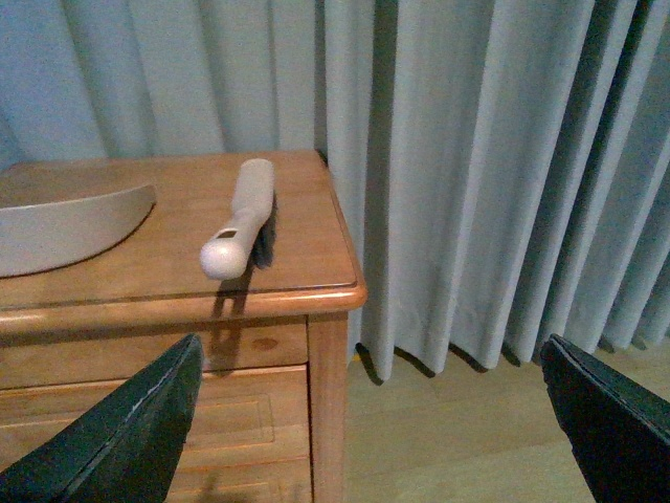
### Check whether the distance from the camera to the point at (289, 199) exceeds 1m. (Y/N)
N

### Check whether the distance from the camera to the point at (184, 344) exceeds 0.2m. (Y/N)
N

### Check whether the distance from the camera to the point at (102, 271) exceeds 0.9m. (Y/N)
N

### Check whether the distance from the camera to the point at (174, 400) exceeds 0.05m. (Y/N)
Y

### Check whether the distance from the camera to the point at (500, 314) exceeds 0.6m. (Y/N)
Y

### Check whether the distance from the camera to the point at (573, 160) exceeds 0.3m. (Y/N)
Y

